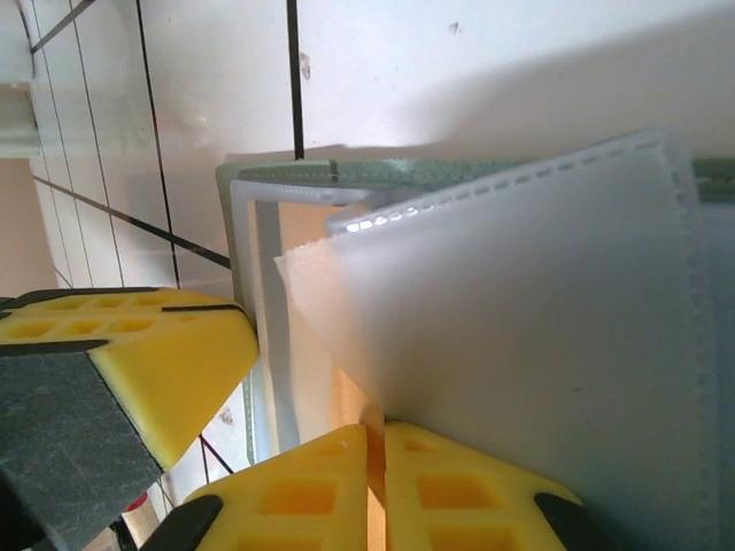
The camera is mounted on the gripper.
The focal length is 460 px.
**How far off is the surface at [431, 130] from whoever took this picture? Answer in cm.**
7.8cm

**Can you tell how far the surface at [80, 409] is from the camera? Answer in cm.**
10.1cm

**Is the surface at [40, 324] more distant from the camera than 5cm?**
yes

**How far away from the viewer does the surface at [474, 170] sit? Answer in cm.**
7.2cm

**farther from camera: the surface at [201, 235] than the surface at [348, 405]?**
yes

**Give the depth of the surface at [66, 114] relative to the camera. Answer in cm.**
29.2cm

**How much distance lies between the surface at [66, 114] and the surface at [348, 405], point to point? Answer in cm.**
30.1cm

